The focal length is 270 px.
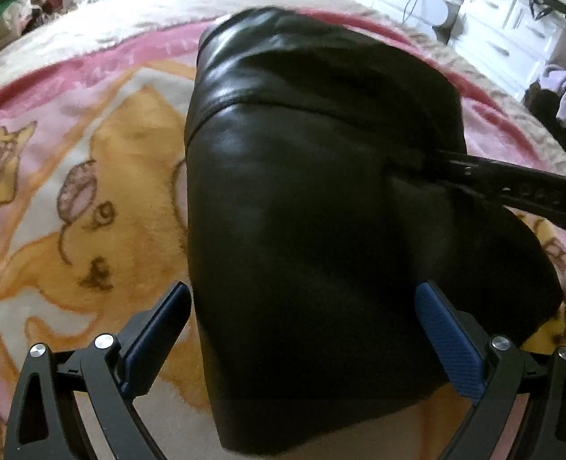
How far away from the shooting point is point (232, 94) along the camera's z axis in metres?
0.133

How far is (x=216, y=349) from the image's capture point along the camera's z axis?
0.315ft

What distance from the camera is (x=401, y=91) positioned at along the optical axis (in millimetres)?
158

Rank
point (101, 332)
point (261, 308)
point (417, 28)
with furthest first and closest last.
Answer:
point (417, 28)
point (101, 332)
point (261, 308)

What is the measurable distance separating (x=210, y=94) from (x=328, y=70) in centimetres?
7.3

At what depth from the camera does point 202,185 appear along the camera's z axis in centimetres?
12.0

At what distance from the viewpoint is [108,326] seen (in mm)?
146

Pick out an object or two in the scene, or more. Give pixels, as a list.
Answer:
- black leather garment [323, 202]

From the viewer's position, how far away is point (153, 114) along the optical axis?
0.256 meters

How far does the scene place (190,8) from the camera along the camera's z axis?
1.736 feet

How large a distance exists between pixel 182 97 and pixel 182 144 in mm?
86

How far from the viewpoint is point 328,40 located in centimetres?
15.1

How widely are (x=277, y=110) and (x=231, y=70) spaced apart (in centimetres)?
4.7

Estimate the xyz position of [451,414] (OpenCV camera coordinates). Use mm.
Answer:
(106, 124, 124)

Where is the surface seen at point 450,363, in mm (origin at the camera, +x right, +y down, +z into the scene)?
(54, 45, 70)

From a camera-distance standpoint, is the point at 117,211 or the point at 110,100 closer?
the point at 117,211

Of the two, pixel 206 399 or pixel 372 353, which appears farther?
pixel 206 399

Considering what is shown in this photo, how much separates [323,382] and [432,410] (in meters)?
0.103
